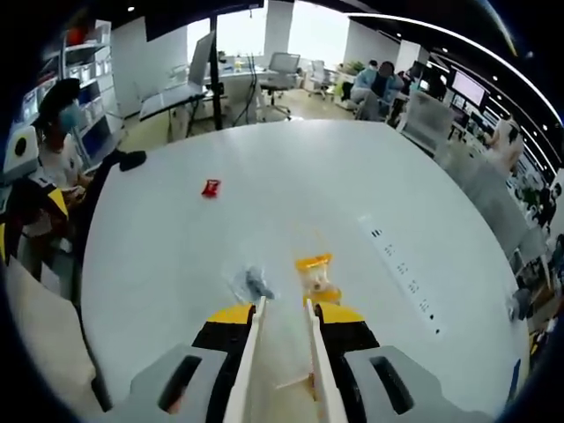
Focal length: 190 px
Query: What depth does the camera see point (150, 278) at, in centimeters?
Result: I'd say 22.5cm.
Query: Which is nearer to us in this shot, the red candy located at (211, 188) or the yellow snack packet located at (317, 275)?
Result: The nearer one is the yellow snack packet.
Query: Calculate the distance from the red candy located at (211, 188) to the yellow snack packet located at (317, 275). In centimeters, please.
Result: That's roughly 25.2cm.
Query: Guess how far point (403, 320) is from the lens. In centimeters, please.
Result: Point (403, 320) sits about 22.0cm away.
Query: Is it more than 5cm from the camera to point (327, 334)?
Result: Yes
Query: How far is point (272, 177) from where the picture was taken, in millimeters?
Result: Its depth is about 391mm.
